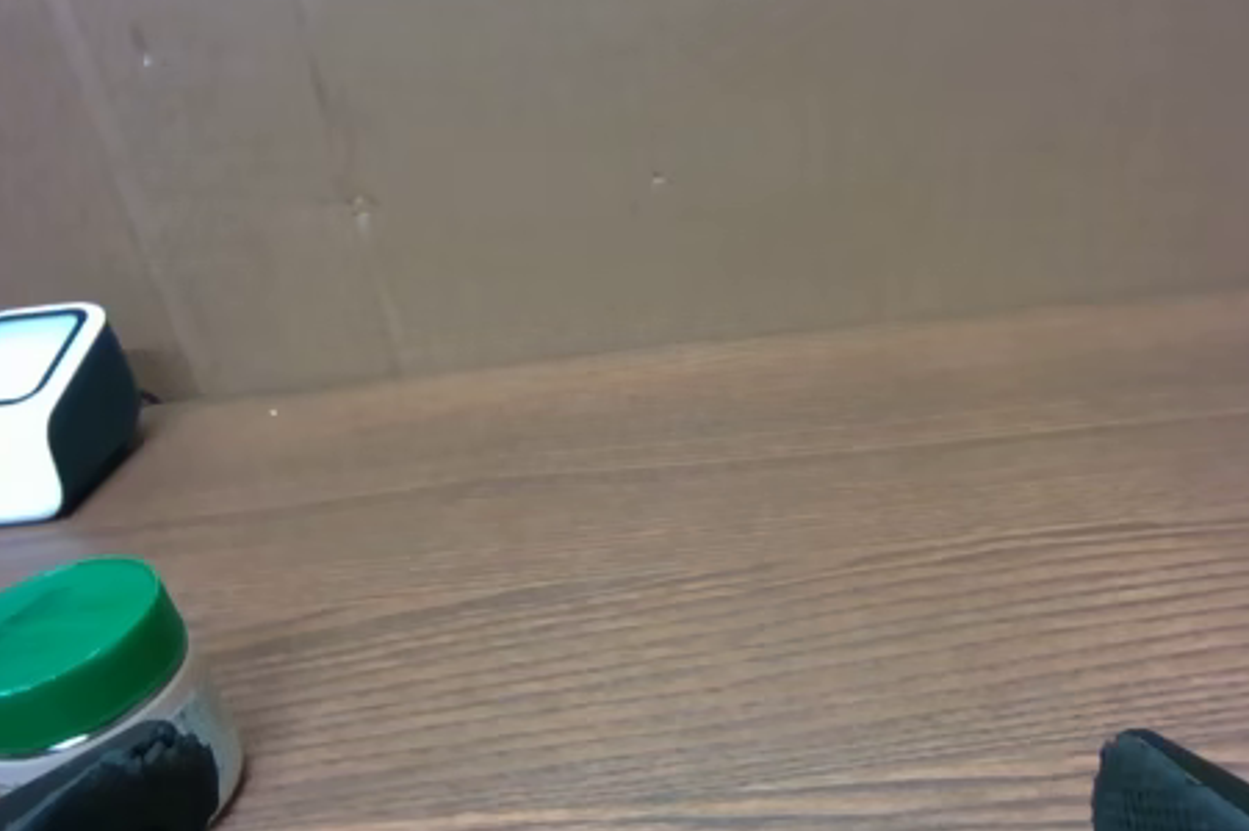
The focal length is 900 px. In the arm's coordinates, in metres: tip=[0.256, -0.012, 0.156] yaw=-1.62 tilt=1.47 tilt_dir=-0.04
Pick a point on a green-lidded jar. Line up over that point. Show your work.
Green-lidded jar: at (62, 666)
Where the gripper would land: below the picture
Offset right in the picture ≈ -0.186 m
Offset up in the picture ≈ 0.125 m
Picture right, in the arm's axes = (cos(yaw), sin(yaw)) = (cos(-1.62), sin(-1.62)) = (-0.049, -0.999)
Picture up, in the arm's axes = (-sin(yaw), cos(yaw)) = (0.999, -0.049)
Move = offset right × picture right + offset up × picture up = -0.186 × (-0.049, -0.999) + 0.125 × (0.999, -0.049) = (0.134, 0.180) m
Goal = tip + move = (0.256, -0.012) + (0.134, 0.180) = (0.390, 0.168) m
Length of the move = √(0.134² + 0.180²) = 0.224 m
Lined up before moving (within 0.02 m)? 0.224 ≥ 0.02, so no
